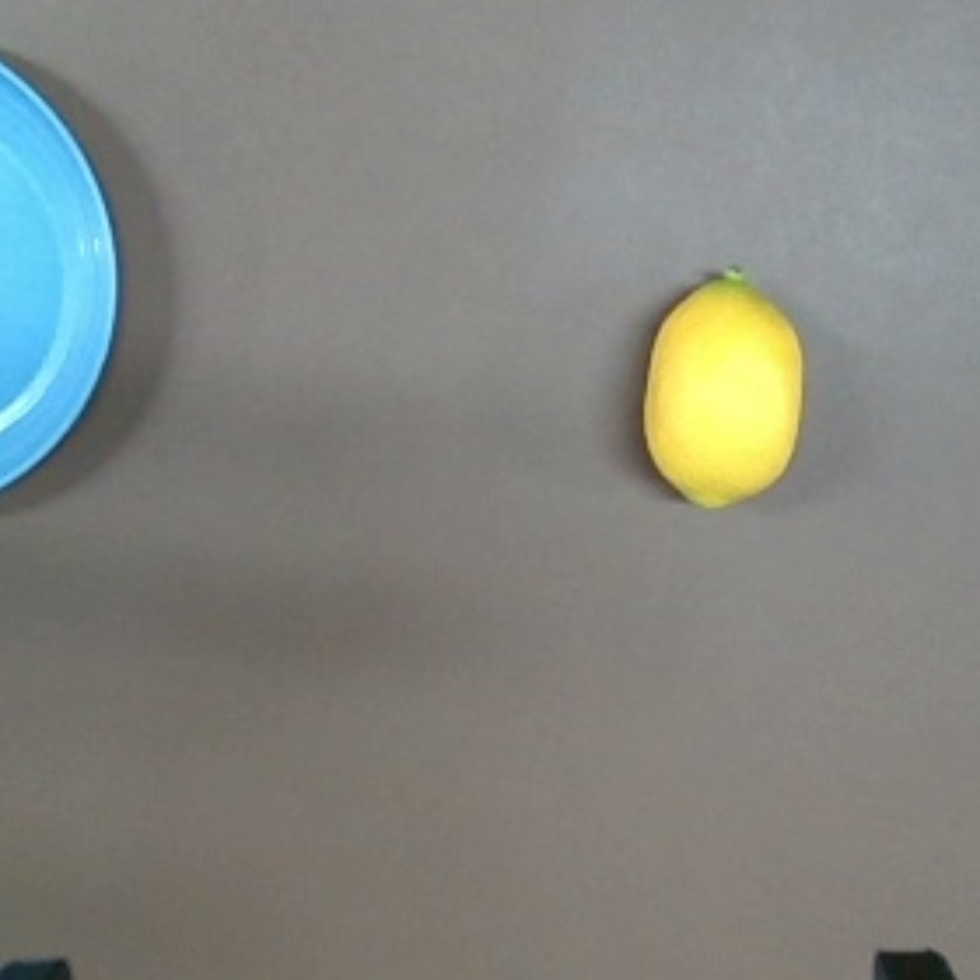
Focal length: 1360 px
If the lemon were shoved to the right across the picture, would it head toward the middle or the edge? the edge
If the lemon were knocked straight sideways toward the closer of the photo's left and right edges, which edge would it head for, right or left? right
